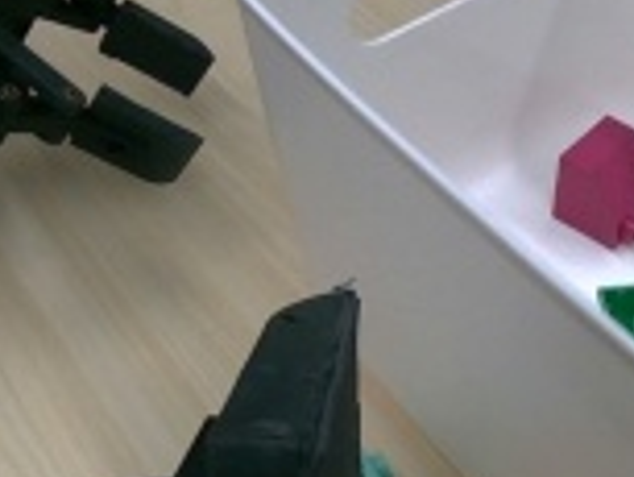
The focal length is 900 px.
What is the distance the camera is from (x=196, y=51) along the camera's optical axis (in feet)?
1.227

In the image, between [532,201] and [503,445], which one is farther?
[532,201]

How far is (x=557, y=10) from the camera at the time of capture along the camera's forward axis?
0.335 meters

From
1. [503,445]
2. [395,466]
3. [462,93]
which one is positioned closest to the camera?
[503,445]

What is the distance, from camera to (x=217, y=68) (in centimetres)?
43.7

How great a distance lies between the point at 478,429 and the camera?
236mm

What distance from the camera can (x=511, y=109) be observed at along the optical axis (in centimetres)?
35.8

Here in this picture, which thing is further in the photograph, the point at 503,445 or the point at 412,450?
the point at 412,450

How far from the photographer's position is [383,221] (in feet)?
0.693

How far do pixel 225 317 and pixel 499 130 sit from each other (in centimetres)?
13.0

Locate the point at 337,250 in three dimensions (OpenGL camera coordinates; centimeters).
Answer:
(0.7, -0.4, -25.9)

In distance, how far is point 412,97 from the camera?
12.54 inches

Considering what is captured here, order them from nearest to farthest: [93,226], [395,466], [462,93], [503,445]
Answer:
[503,445]
[395,466]
[462,93]
[93,226]

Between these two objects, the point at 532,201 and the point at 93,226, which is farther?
the point at 93,226

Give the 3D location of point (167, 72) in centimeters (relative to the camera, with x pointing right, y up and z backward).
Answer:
(-5.8, 6.6, -38.0)

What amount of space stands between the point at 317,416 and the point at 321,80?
0.128 metres

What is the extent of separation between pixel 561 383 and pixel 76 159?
0.929 ft

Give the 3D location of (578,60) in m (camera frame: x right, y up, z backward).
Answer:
(0.105, 0.071, -0.355)

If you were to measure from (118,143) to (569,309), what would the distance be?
208mm

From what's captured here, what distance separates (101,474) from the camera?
0.997 feet

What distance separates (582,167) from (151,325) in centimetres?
16.8

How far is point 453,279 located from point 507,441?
54 mm

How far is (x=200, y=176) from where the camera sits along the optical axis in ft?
1.280
